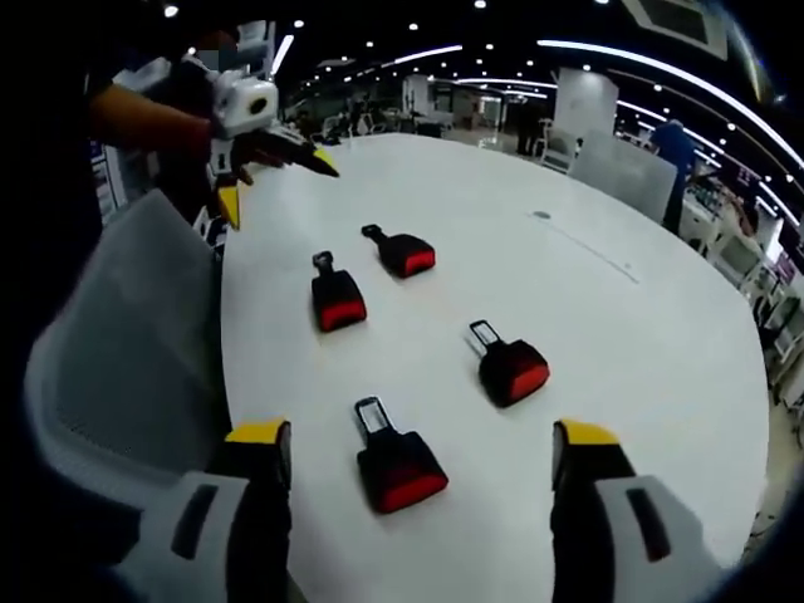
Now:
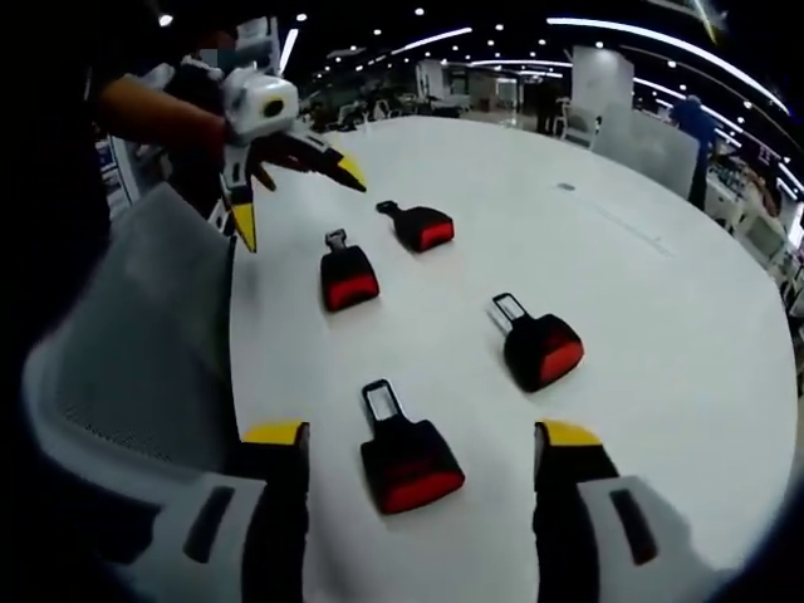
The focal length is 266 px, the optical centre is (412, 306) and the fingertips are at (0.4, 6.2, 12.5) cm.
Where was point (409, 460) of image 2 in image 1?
[399, 466]
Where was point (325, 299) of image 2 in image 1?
[318, 321]
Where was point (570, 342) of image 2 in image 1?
[538, 365]
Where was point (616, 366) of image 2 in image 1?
[580, 385]
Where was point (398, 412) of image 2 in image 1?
[388, 425]
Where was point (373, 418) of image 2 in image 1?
[366, 431]
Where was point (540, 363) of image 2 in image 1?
[511, 383]
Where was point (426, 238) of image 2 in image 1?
[409, 265]
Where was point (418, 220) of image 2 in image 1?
[402, 247]
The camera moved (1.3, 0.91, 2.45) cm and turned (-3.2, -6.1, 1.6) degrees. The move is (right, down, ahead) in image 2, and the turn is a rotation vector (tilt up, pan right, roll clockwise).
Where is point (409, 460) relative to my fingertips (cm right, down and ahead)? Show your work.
Match in image 1: (399, 466)
Lens distortion: noticeable, but triangulation still works here
Without the rotation = (399, 466) rotated by (3.2, 6.1, -1.6) degrees = (431, 446)
Disparity in x = 431 - 409 = 22 px
Pixels from centre = 431 - 412 = 19 px
Depth = (focal length * move right - pixels from centre * move ahead) / disparity = (266 * 1.3 - 19 * 2.45) / 22 = (345.8 - 46.55) / 22 = 299.25 / 22 = 13.6 cm
Right of the camera: about -0.2 cm
Down from the camera: about 9.0 cm
Offset = (right, down, depth) - fingertips = (-0.2, 9.0, 13.6) - (0.4, 6.2, 12.5) = (-0.6, 2.8, 1.1) cm
Between the fingers? no
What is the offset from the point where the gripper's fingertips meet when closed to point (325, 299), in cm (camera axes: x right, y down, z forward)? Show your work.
Match in image 1: (318, 321)
Lens distortion: too large to triangulate
Estimated depth: about 24.1 cm
Right of the camera: about -8.1 cm
Down from the camera: about -0.7 cm
Offset = (right, down, depth) - fingertips = (-8.1, -0.7, 24.1) - (0.4, 6.2, 12.5) = (-8.5, -6.9, 11.6) cm
Between the fingers? no
